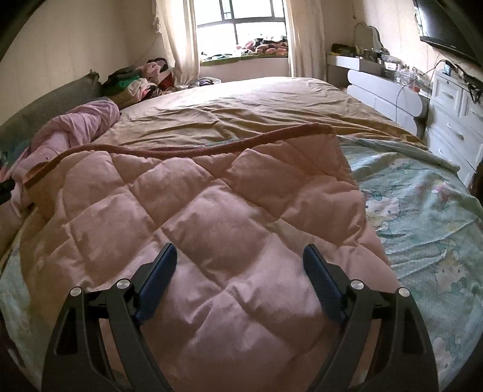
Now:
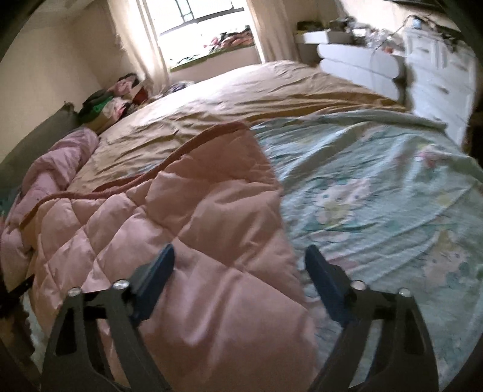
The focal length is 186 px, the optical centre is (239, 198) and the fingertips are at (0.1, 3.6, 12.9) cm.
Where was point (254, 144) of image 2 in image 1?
[339, 149]
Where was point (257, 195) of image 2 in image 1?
[351, 192]
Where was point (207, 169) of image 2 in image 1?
[308, 160]
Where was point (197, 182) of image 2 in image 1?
[295, 170]
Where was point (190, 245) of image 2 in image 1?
[300, 228]
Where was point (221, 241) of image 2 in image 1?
[333, 225]
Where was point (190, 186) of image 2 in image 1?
[289, 171]
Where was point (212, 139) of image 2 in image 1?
[312, 134]
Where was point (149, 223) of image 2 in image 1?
[241, 198]
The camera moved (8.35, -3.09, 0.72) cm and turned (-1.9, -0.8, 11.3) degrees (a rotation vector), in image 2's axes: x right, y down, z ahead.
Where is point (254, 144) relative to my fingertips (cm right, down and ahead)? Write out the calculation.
Same point in image 1: (339, 149)
Lens distortion: too large to triangulate
Depth by eye: about 16.2 cm
Right of the camera = (x - centre x) * depth / focal length = (254 - 239) * 16.2 / 186 = 1.3 cm
Down from the camera = (y - centre y) * depth / focal length = (144 - 198) * 16.2 / 186 = -4.7 cm
From the fingertips = (right, down, depth) - fingertips = (1.3, -4.7, 16.2) - (0.1, 3.6, 12.9) = (1.2, -8.3, 3.3) cm
Is that point where the fingertips would close? no
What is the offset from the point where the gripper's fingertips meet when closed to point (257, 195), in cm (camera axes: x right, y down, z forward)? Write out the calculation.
Same point in image 1: (351, 192)
Lens distortion: too large to triangulate
Depth by eye: about 13.9 cm
Right of the camera = (x - centre x) * depth / focal length = (257 - 239) * 13.9 / 186 = 1.3 cm
Down from the camera = (y - centre y) * depth / focal length = (195 - 198) * 13.9 / 186 = -0.2 cm
From the fingertips = (right, down, depth) - fingertips = (1.3, -0.2, 13.9) - (0.1, 3.6, 12.9) = (1.2, -3.8, 1.0) cm
Is that point where the fingertips would close? no
